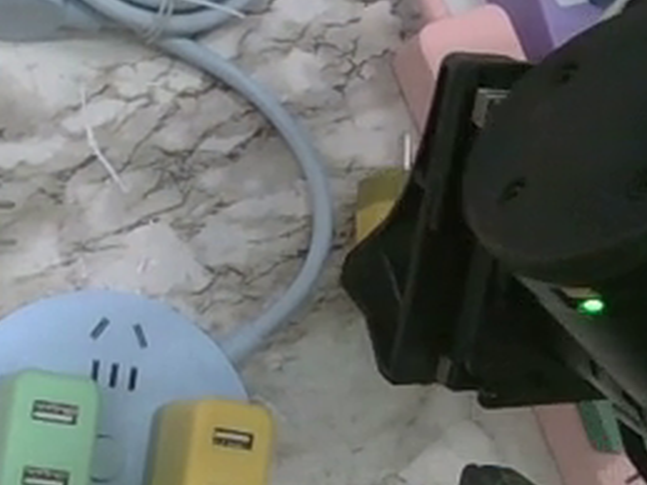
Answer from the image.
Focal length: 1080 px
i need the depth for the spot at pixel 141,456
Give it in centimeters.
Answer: 34.0cm
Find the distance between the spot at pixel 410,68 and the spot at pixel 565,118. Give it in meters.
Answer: 0.235m
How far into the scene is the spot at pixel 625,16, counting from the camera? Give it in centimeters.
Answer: 20.6cm
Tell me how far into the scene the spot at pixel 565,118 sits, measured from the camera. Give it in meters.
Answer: 0.201m
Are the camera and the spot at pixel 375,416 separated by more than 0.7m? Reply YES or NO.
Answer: NO
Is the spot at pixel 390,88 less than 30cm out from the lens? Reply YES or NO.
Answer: NO
